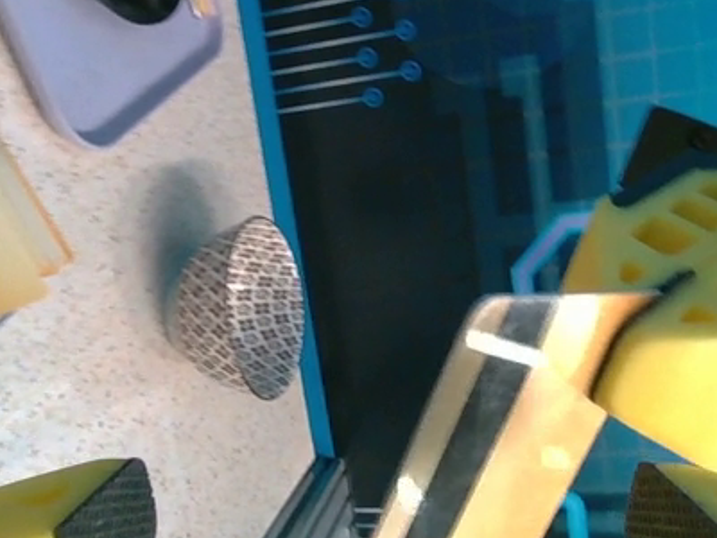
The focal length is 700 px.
If this photo were printed mirror-reversed across a two-page spread, which page would the patterned bowl at (x=223, y=321) be on, left or right?
A: left B: right
B
If the patterned bowl at (x=223, y=321) gets towed away from the middle of the image, which side goes last, right or left?
A: right B: left
A
